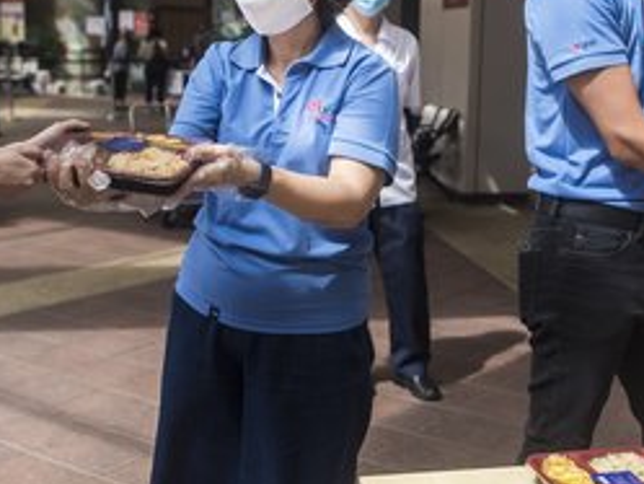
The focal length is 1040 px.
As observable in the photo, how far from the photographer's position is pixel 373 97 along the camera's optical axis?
1940 millimetres

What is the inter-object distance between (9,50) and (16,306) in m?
18.0

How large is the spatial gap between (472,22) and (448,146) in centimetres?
120

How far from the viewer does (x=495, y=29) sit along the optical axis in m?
8.57

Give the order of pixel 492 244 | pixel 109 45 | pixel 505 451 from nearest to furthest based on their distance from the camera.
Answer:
pixel 505 451 < pixel 492 244 < pixel 109 45

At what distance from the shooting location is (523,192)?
29.2ft

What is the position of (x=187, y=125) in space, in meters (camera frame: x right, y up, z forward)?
(-0.27, 0.23, 2.08)

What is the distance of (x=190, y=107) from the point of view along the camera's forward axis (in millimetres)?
2087

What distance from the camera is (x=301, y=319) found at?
1.97 m

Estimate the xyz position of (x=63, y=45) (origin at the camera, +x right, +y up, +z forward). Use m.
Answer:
(-6.51, 4.97, 26.55)

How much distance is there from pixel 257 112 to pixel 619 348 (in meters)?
0.90

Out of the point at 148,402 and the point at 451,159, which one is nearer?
the point at 148,402

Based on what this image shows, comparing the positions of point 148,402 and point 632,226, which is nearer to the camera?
point 632,226

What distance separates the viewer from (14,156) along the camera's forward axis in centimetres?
168

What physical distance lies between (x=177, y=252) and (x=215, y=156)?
5675 millimetres

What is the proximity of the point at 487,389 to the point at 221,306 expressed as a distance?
264 centimetres

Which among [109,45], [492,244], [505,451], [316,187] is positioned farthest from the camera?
[109,45]

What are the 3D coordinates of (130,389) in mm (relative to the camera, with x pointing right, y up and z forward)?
(-799, -618, 4410)

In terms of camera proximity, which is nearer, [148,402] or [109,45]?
[148,402]

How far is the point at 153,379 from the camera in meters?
4.55

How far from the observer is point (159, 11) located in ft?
86.5

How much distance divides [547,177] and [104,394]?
105 inches

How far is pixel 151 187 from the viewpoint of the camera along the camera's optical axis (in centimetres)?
163
